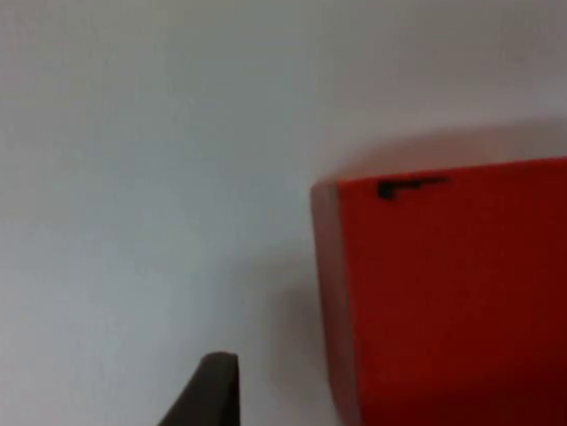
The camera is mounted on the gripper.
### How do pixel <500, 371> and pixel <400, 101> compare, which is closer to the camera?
pixel <500, 371>

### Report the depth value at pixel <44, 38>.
~13.9 cm

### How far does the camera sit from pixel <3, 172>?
~13.9 cm

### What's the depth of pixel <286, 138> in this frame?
~14.3 cm

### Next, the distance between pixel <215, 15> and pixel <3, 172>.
~5.9 cm

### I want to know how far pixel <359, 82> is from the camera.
~14.4 cm

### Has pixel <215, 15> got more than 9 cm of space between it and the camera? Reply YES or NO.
YES

